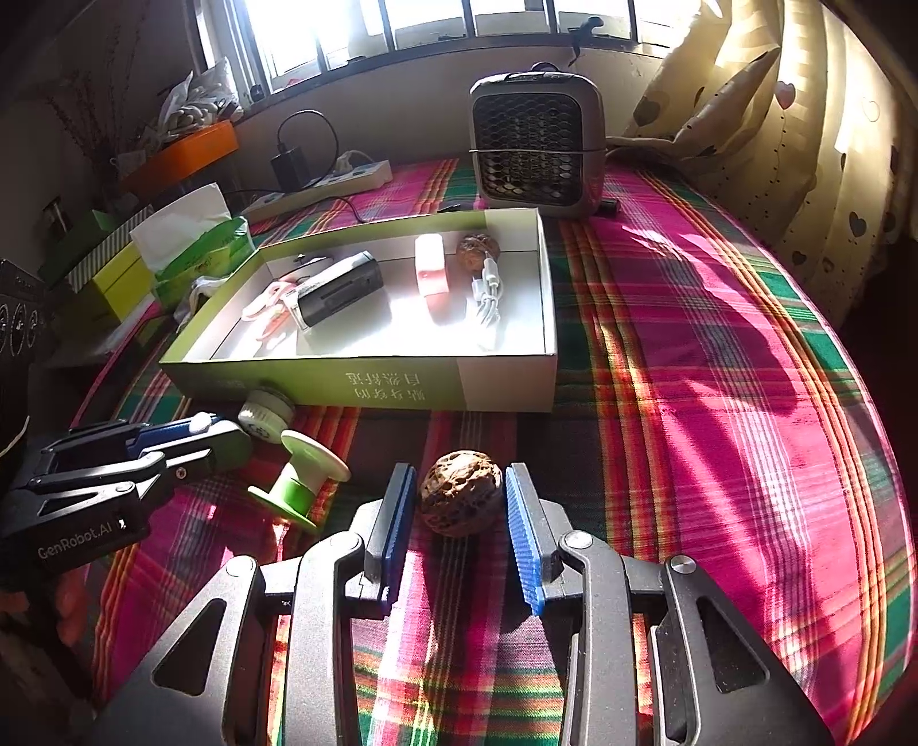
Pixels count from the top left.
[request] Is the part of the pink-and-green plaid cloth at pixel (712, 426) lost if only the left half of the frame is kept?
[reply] yes
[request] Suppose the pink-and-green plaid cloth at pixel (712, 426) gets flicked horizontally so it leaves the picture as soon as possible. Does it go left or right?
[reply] right
